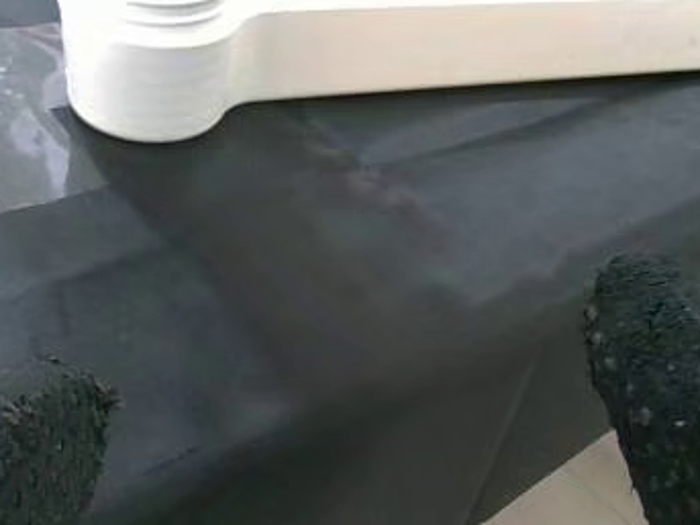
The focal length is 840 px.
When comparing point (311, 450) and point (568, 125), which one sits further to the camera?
point (568, 125)

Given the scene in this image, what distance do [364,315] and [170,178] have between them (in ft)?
0.238

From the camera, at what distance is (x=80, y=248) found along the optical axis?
0.220 metres

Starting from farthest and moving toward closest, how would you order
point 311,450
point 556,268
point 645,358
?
point 556,268 → point 311,450 → point 645,358

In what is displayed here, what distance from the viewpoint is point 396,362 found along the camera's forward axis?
0.222 m

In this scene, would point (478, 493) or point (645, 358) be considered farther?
point (478, 493)

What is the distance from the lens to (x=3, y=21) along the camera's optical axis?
29.1 cm

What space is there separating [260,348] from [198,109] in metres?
0.084

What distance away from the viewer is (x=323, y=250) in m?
0.242

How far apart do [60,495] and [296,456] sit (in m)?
0.118

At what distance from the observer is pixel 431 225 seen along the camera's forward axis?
0.856 feet

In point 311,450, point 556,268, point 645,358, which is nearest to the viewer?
point 645,358

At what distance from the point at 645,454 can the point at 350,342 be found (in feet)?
0.457

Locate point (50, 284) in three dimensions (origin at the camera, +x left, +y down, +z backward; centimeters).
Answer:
(7.7, 0.6, -20.9)

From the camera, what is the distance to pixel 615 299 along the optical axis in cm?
9.4

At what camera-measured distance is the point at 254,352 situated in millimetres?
211

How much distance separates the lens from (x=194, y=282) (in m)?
0.221

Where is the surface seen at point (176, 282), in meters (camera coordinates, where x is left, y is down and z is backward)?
(0.046, 0.005, -0.220)

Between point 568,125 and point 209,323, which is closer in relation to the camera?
point 209,323

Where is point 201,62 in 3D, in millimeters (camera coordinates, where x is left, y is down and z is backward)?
(43, -57, -240)

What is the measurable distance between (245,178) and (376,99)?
0.073 metres

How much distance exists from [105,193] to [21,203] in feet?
0.077

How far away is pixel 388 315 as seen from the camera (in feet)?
0.757
